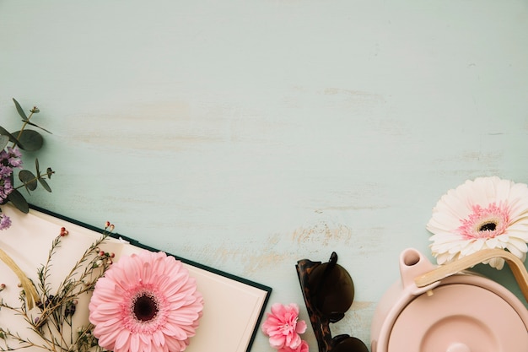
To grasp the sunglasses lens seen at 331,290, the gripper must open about 5.0 cm.
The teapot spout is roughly 2.9 cm across.
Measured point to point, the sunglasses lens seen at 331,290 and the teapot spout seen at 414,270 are 7.5 cm apart.
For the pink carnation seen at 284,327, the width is 4.1 cm.
